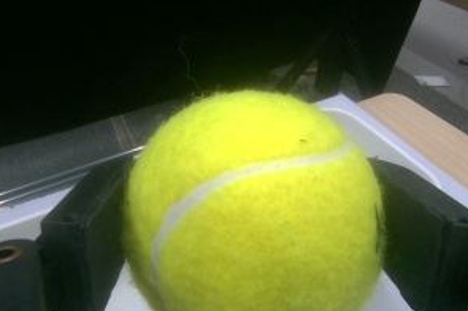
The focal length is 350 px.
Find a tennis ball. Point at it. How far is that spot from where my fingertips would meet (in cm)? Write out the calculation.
Where the fingertips would meet: pixel (244, 175), depth: about 11.2 cm
Tennis ball: pixel (253, 246), depth: about 6.9 cm
Forward = object depth - fingertip depth = 6.9 - 11.2 = -4.3 cm
Right of the fingertips: about -0.2 cm
Down from the fingertips: about 1.2 cm
Total distance = sqrt(forward^2 + right^2 + down^2) = sqrt((-4.3)^2 + (-0.2)^2 + 1.2^2) = 4.5 cm
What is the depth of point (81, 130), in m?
1.404
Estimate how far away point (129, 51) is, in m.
1.088
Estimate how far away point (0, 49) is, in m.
0.926
